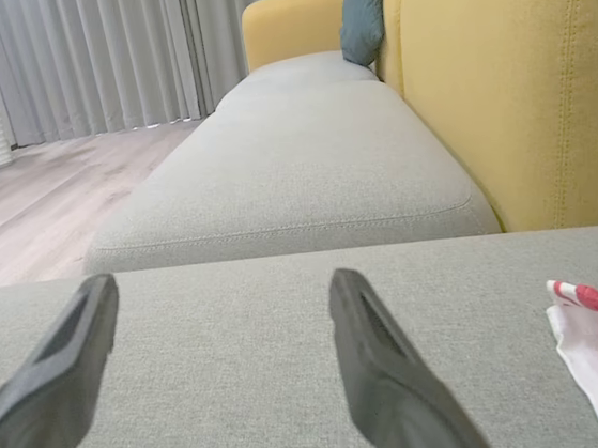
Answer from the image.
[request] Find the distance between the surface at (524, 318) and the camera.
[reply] 33.5 cm
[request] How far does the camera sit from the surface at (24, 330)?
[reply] 40.1 cm
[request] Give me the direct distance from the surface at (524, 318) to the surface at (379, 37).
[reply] 159.8 cm
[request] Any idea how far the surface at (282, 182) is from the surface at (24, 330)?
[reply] 41.8 cm
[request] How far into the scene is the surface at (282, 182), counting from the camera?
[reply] 73.8 cm
